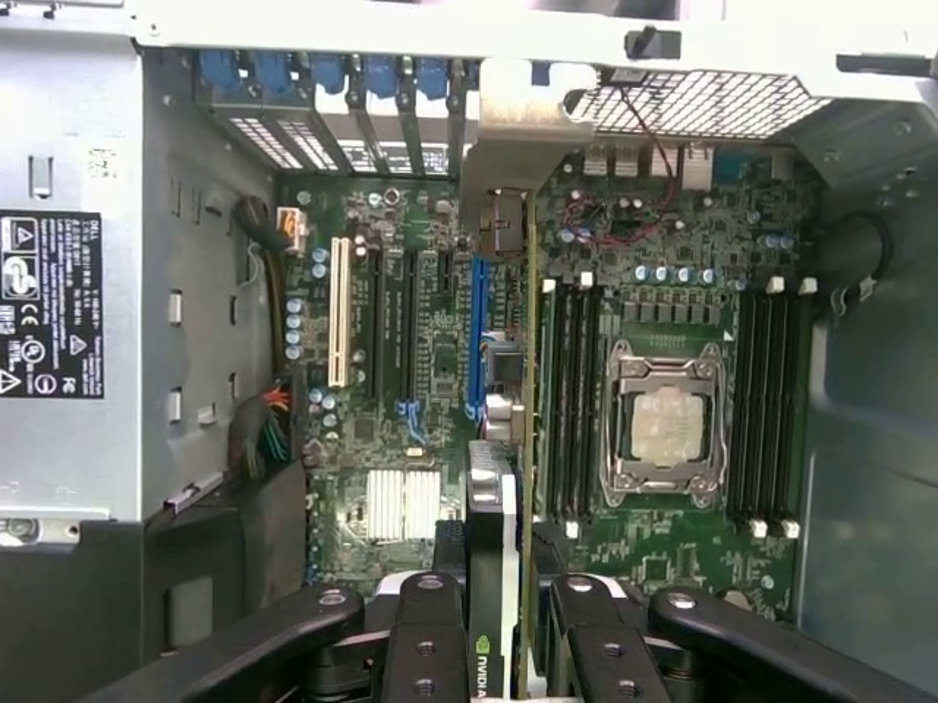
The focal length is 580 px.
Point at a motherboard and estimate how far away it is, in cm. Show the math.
Location: (671, 311)
Opposite edges: (288, 358), (804, 388)
Size in pixels = √((804 − 288)² + (388 − 358)²) = 517 px
Real size ≈ 31.5 cm
Depth = focal length × real size ÷ size in pixels = 580 × 31.5 ÷ 517 = 35.3 cm
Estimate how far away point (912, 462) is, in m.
0.274
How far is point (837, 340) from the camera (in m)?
0.336
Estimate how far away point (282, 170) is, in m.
0.329
